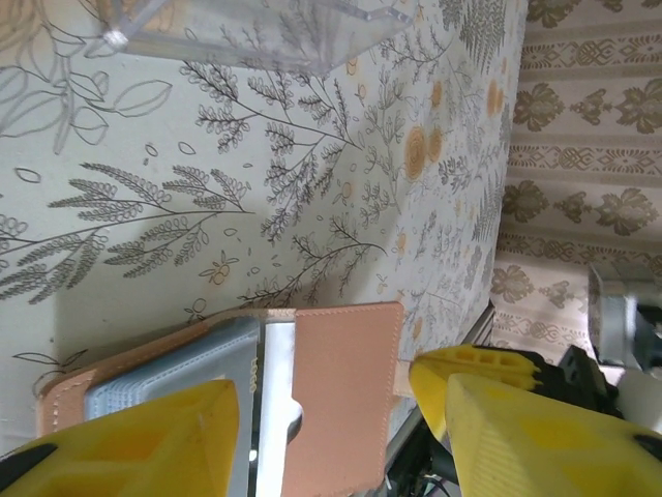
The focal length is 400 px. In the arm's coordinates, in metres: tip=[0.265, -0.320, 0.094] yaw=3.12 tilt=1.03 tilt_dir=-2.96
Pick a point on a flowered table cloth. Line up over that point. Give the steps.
Flowered table cloth: pixel (176, 192)
Spot straight below the gripper: (142, 321)
Error right in the picture ≈ 0.018 m
Error up in the picture ≈ 0.040 m
Picture right, in the arm's axes = (cos(yaw), sin(yaw)) = (cos(3.12), sin(3.12)) = (-1.000, 0.022)
Picture up, in the arm's axes = (-sin(yaw), cos(yaw)) = (-0.022, -1.000)
Move = error right × picture right + error up × picture up = 0.018 × (-1.000, 0.022) + 0.040 × (-0.022, -1.000) = (-0.019, -0.040) m
Goal = tip + move = (0.265, -0.320) + (-0.019, -0.040) = (0.246, -0.360) m
Distance to move = √((-0.019)² + (-0.040)²) = 0.044 m
Already lined up (within 0.02 m)? 0.044 ≥ 0.02, so no
